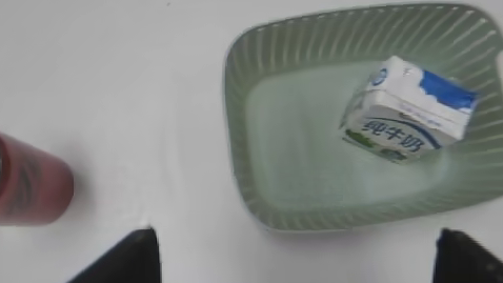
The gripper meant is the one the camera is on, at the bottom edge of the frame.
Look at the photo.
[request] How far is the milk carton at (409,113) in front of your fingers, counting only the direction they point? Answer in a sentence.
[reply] To be level with the milk carton at (409,113), the gripper must still advance 232 mm.
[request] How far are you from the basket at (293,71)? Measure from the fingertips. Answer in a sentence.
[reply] Measured at the fingertips, my distance to the basket at (293,71) is 349 mm.
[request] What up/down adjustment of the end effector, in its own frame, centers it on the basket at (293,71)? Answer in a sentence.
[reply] For the arm to point straight at the basket at (293,71), its up/down shift in the gripper's frame is 38 mm down.
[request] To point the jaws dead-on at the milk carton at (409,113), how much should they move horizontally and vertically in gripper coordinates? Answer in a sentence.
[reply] Aligning the claw with the milk carton at (409,113) in the tool frame takes 79 mm to the right and 39 mm down.
